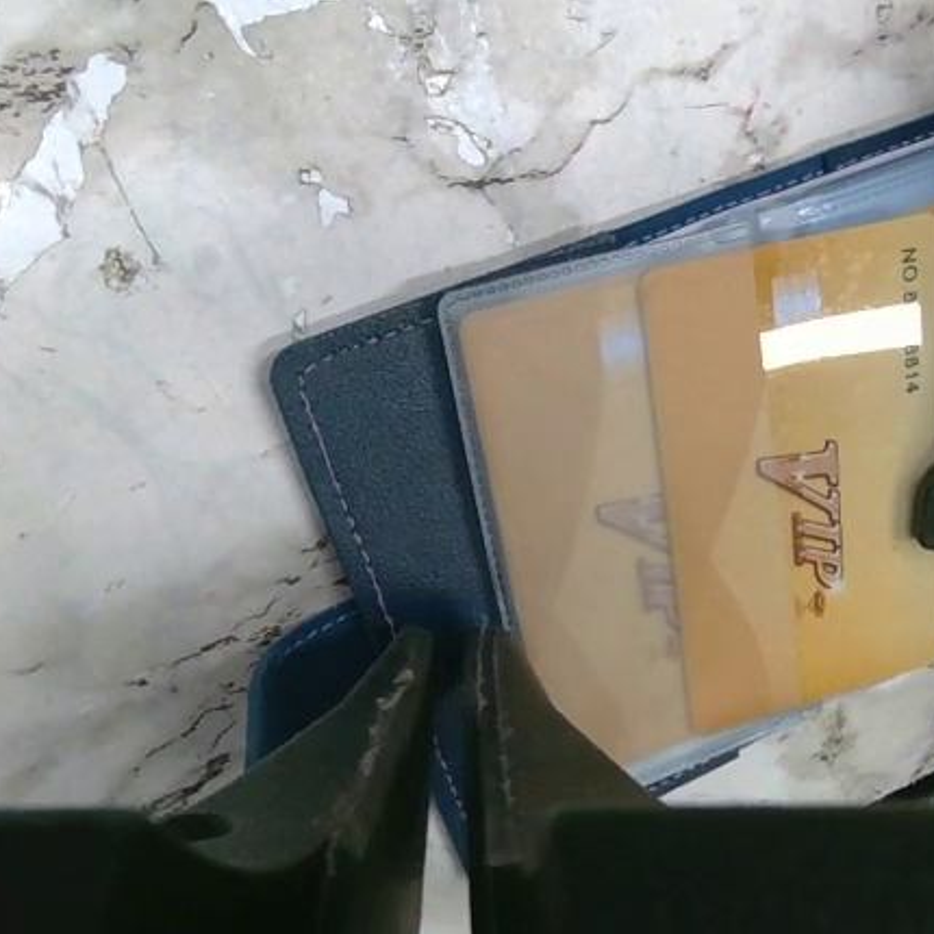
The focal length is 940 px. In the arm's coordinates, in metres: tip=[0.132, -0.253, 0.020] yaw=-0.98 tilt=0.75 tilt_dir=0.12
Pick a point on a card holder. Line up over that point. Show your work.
Card holder: pixel (361, 383)
Going straight down, the gripper lands at: (446, 640)
Error right in the image ≈ -0.012 m
Error up in the image ≈ 0.042 m
Image right, in the arm's axes = (cos(yaw), sin(yaw)) = (cos(-0.98), sin(-0.98)) = (0.557, -0.830)
Image up, in the arm's axes = (-sin(yaw), cos(yaw)) = (0.830, 0.557)
Move = error right × image right + error up × image up = -0.012 × (0.557, -0.830) + 0.042 × (0.830, 0.557) = (0.028, 0.033) m
Goal = tip + move = (0.132, -0.253) + (0.028, 0.033) = (0.160, -0.220) m
Length of the move = √(0.028² + 0.033²) = 0.043 m
Lined up before the move (within 0.02 m)? 0.043 ≥ 0.02, so no
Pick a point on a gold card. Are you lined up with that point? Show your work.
Gold card: pixel (796, 355)
Going straight down, the gripper lands at: (446, 640)
Error right in the image ≈ 0.062 m
Error up in the image ≈ 0.045 m
Image right, in the arm's axes = (cos(yaw), sin(yaw)) = (cos(-0.98), sin(-0.98)) = (0.557, -0.830)
Image up, in the arm's axes = (-sin(yaw), cos(yaw)) = (0.830, 0.557)
Move = error right × image right + error up × image up = 0.062 × (0.557, -0.830) + 0.045 × (0.830, 0.557) = (0.072, -0.026) m
Goal = tip + move = (0.132, -0.253) + (0.072, -0.026) = (0.204, -0.279) m
Length of the move = √(0.072² + (-0.026)²) = 0.077 m
Lined up (within 0.02 m)? 0.077 ≥ 0.02, so no
